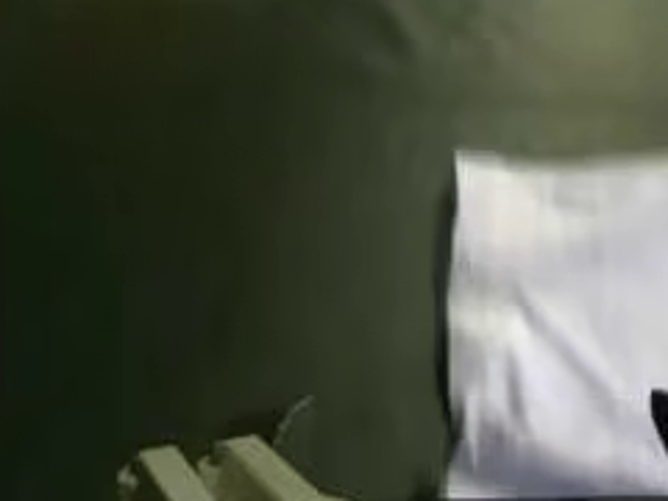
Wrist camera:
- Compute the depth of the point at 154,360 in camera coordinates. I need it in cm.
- 36.4 cm
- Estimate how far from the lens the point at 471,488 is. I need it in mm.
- 315 mm
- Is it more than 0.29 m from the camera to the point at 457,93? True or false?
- True
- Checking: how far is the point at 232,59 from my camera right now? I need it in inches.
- 21.1 in
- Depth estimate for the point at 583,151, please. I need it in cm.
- 47.2 cm
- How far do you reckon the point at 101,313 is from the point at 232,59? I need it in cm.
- 20.8 cm
